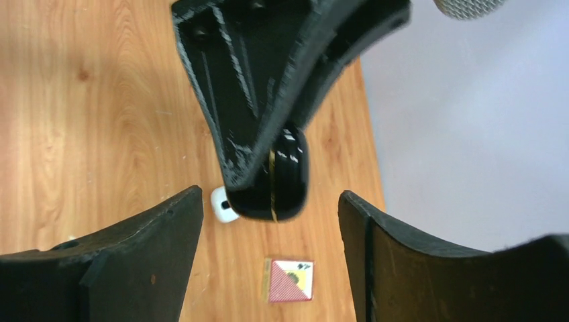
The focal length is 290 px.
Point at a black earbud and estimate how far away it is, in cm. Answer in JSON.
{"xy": [271, 201], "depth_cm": 14.0}
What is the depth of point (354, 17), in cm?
12.8
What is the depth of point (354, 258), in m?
0.12
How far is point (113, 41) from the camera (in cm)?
39.5
